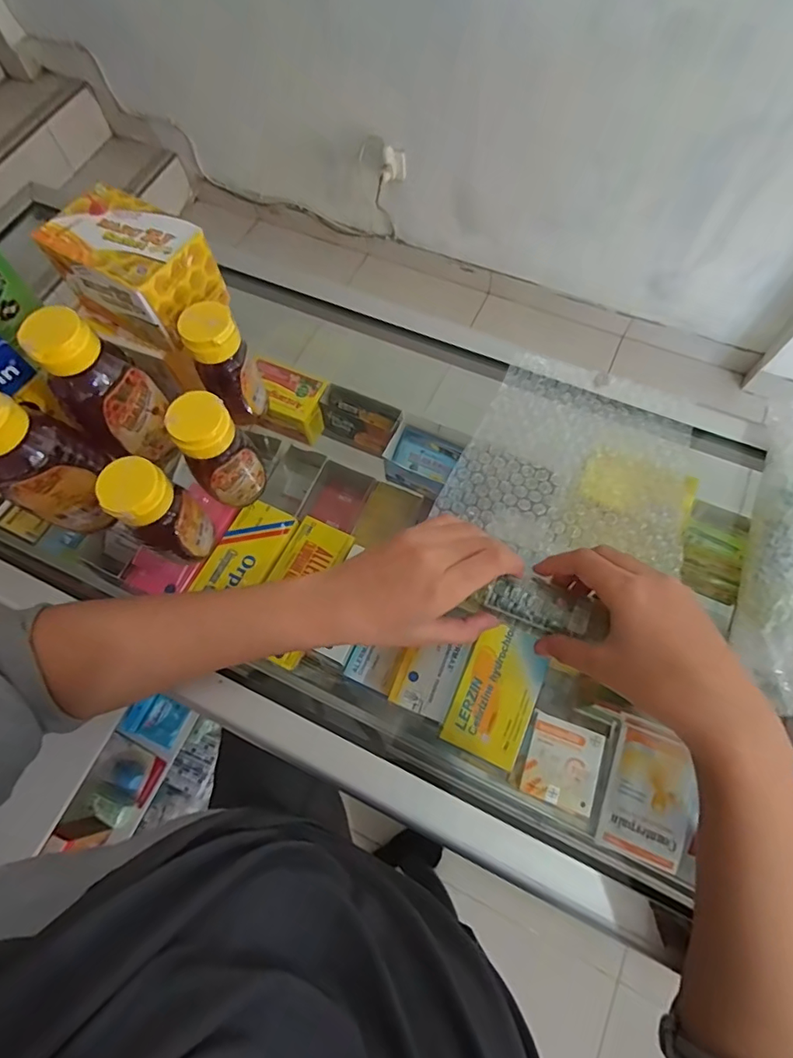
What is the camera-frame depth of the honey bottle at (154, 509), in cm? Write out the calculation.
Edges: (105, 467), (209, 554)
Physical size across the line of sight ≈ 9.2 cm
Apparent size = √((209 - 105)² + (554 - 467)²) = 136 px
Focal length ≈ 510 px
Depth = focal length × physical size / apparent size = 510 × 9.2 / 136 = 34.5 cm
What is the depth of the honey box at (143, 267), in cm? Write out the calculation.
Edges: (65, 208), (179, 345)
Physical size across the line of sight ≈ 13.5 cm
Apparent size = √((179 - 65)² + (345 - 208)²) = 178 px
Depth = focal length × physical size / apparent size = 510 × 13.5 / 178 = 38.7 cm
